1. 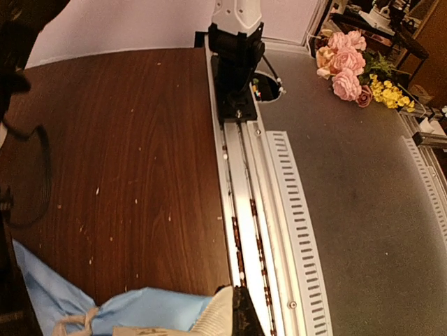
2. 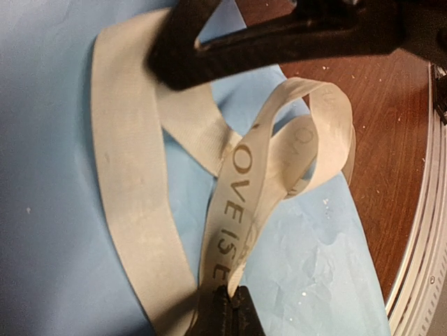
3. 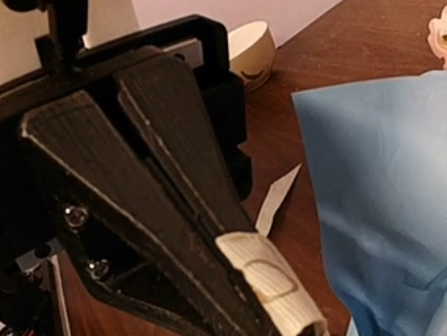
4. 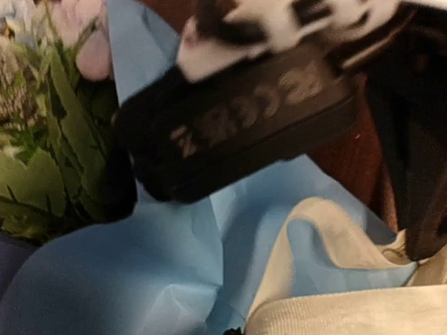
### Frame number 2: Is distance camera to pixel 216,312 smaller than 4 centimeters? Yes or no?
no

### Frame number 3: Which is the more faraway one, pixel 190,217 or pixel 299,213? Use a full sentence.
Seen from the camera, of pixel 190,217 and pixel 299,213 the further one is pixel 299,213.

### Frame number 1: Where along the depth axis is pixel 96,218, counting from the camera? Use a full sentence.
From the lens, pixel 96,218 is about 29.0 centimeters away.

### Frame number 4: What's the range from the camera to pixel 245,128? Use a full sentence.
The depth of pixel 245,128 is 5.6 centimeters.

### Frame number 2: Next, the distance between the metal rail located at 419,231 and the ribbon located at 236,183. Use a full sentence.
The actual distance between the metal rail located at 419,231 and the ribbon located at 236,183 is close to 25.0 centimeters.

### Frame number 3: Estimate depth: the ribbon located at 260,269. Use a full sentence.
The ribbon located at 260,269 lies at roughly 8.4 centimeters from the camera.

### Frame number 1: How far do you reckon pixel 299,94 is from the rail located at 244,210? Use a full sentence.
Between pixel 299,94 and the rail located at 244,210, the distance is 28.6 centimeters.

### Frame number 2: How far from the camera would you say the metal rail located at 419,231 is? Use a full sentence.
Measured from the camera, the metal rail located at 419,231 is 20.4 centimeters away.

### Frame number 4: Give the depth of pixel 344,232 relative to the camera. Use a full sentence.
Seen from the camera, pixel 344,232 lies at a depth of 13.4 centimeters.

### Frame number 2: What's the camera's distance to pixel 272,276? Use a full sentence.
The distance from the camera to pixel 272,276 is 10.0 centimeters.

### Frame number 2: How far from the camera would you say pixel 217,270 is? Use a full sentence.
Pixel 217,270 appears at a camera distance of 8.9 centimeters.

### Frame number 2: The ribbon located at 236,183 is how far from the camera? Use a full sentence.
From the lens, the ribbon located at 236,183 is about 9.1 centimeters away.

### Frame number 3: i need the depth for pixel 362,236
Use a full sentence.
Along the camera's viewing axis, pixel 362,236 is 18.5 centimeters out.

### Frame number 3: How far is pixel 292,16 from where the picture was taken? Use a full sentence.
The depth at pixel 292,16 is 72.9 centimeters.

